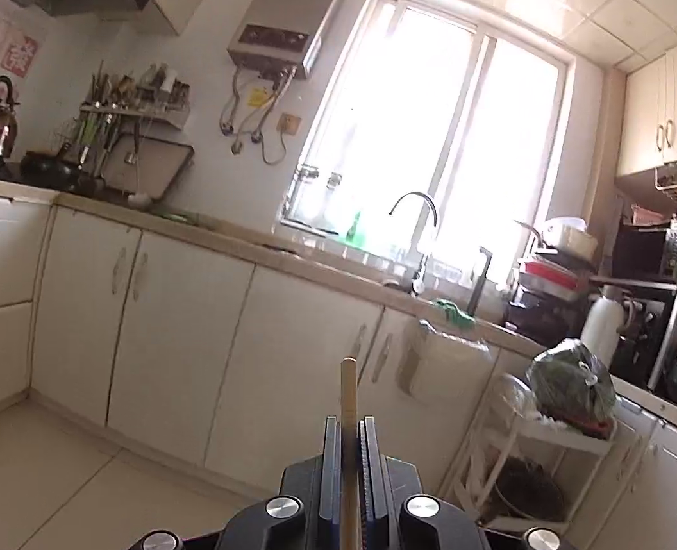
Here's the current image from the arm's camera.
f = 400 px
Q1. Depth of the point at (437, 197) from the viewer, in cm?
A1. 169.9 cm.

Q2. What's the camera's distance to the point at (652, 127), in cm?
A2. 126.2 cm.

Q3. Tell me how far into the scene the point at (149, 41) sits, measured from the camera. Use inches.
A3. 61.0 in.

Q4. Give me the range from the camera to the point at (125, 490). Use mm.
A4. 928 mm.

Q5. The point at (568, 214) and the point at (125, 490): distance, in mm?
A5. 2083 mm.

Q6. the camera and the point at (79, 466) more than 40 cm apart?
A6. Yes.

